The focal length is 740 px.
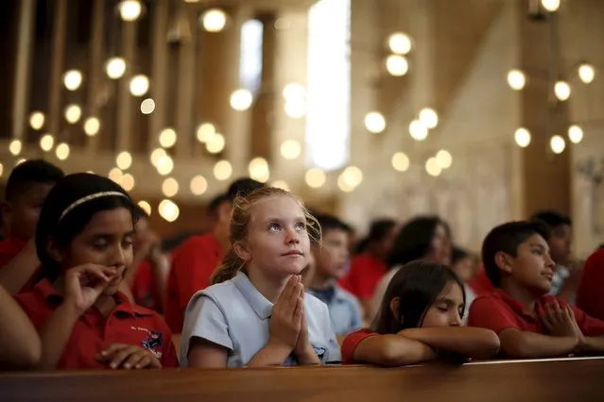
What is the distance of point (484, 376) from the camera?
2668 mm

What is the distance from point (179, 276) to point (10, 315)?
2567 mm

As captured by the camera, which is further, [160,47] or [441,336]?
[160,47]

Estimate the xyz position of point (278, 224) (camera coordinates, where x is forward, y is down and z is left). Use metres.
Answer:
(2.78, 0.09, 0.09)

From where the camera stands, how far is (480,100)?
13352 mm

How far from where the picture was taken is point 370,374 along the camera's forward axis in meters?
2.49

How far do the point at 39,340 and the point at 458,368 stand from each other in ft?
4.63

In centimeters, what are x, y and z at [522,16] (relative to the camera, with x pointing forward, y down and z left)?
(1217, -302, -360)

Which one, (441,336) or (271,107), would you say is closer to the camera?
(441,336)

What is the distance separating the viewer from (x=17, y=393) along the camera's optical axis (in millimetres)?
2008

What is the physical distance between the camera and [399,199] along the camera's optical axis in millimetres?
15461

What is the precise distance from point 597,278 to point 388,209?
39.4 feet

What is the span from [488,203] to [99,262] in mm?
10853

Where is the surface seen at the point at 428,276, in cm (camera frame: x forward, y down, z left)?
(304, 31, -52)

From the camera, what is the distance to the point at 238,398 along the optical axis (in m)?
2.26

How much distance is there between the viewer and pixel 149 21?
741 inches

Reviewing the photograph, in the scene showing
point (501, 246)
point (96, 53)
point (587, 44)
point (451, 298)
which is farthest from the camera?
point (96, 53)

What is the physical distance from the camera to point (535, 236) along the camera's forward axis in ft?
11.7

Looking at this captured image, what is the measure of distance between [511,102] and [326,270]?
835 cm

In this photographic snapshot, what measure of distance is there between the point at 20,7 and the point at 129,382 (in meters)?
17.1

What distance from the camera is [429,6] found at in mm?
14672

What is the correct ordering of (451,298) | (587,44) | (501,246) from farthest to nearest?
(587,44) → (501,246) → (451,298)

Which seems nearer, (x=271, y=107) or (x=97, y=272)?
(x=97, y=272)
